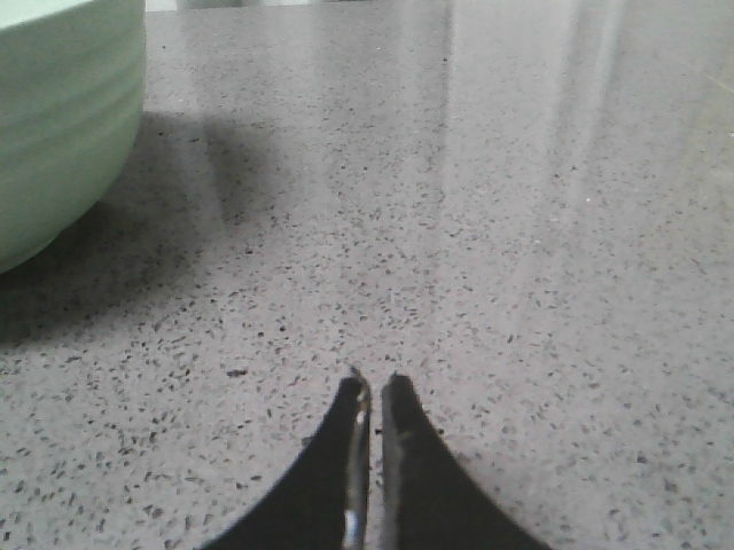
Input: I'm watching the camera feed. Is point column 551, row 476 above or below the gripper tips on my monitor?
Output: below
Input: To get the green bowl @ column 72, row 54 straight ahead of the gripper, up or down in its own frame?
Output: up
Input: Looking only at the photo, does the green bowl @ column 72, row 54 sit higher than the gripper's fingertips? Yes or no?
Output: yes
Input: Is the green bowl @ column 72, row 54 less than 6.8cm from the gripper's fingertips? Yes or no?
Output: no
